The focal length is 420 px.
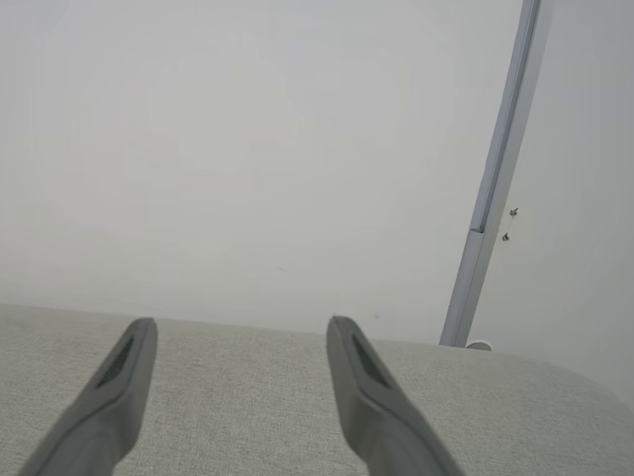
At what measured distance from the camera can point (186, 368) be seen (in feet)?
1.222

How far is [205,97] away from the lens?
1.791 feet

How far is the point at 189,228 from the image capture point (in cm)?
59.3

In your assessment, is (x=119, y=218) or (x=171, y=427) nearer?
(x=171, y=427)

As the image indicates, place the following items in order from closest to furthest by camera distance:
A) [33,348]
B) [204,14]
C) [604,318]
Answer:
[33,348]
[204,14]
[604,318]

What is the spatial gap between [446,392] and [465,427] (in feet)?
0.169

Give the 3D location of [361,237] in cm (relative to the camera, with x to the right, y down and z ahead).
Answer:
(6.0, 0.1, 62.5)

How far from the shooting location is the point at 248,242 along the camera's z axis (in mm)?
609

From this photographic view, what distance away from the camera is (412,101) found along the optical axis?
579 mm

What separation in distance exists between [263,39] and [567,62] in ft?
1.299

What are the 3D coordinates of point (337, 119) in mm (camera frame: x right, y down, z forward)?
(24, -154, 574)

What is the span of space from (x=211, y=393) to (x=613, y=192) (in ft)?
2.074

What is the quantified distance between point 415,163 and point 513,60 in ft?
0.541

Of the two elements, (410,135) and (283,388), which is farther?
(410,135)

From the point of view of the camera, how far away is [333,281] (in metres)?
0.641

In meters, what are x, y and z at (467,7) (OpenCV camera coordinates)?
(0.176, -0.275, 0.554)

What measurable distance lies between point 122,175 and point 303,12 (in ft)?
1.041

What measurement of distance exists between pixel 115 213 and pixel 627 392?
880mm

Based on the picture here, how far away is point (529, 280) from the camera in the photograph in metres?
0.707

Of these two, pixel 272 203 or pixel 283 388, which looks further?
pixel 272 203

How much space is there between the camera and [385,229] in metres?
0.626

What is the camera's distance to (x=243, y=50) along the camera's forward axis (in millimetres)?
536

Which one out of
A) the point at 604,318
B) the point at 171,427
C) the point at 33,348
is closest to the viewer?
the point at 171,427
